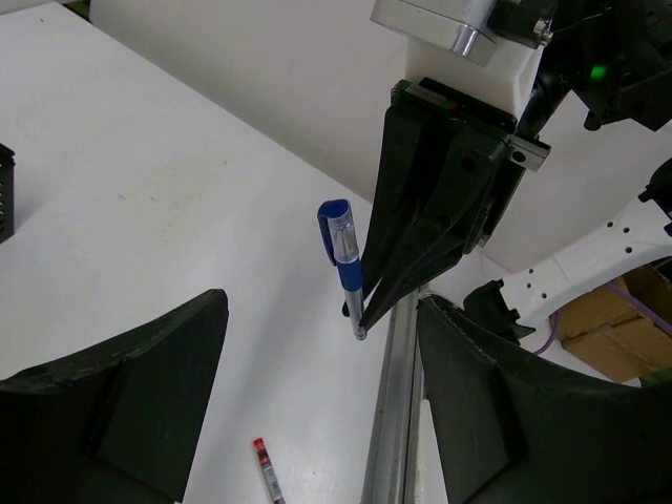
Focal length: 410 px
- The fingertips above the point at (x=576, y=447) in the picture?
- Yes.
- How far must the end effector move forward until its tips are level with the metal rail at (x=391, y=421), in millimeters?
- Roughly 86mm.
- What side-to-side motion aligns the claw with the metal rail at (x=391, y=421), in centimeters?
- Close to 7.5cm right.
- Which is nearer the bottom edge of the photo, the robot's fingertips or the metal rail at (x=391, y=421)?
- The metal rail at (x=391, y=421) is closer to the bottom edge than the robot's fingertips.
